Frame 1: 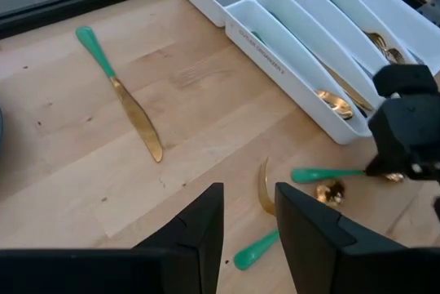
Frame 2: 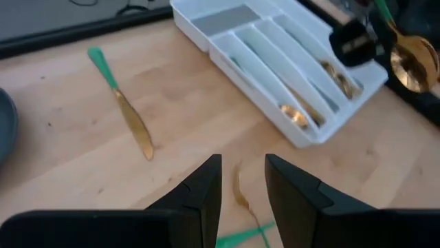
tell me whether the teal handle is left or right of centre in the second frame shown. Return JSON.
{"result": "left"}
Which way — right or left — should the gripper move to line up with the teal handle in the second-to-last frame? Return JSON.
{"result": "left"}
